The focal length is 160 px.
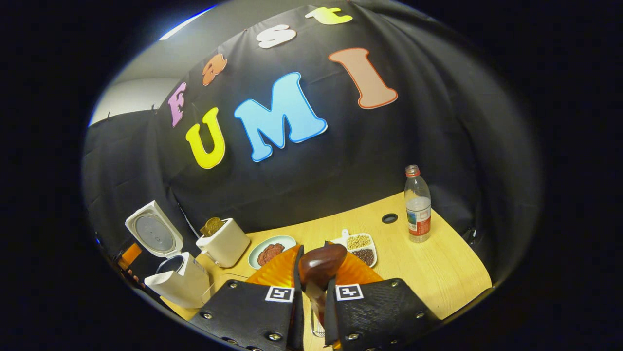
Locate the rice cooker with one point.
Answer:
(177, 280)

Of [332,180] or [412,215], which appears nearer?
[412,215]

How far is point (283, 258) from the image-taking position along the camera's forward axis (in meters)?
0.11

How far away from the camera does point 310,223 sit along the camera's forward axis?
0.66 metres

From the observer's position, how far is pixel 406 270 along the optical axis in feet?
0.82

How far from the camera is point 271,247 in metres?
0.54

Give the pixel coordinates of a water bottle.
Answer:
[419,204]

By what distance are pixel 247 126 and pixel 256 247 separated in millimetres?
582

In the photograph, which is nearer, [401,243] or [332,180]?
[401,243]

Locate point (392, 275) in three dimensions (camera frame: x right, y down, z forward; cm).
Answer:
(18.2, 25.1, 25.8)

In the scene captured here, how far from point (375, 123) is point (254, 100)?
0.49 metres

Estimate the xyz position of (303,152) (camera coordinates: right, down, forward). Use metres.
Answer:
(-0.032, -0.111, 0.571)

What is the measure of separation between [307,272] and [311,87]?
586 millimetres

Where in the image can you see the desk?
[438,273]

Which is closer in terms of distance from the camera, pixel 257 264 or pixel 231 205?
pixel 257 264

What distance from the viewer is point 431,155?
45.9 centimetres

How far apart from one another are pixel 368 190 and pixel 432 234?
0.32 meters

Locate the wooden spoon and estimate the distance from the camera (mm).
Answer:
[320,265], 81 mm

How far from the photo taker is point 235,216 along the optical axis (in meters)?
0.76

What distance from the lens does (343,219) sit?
58.9 centimetres

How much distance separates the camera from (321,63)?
0.43m

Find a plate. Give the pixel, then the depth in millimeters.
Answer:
(258,249), 558 millimeters
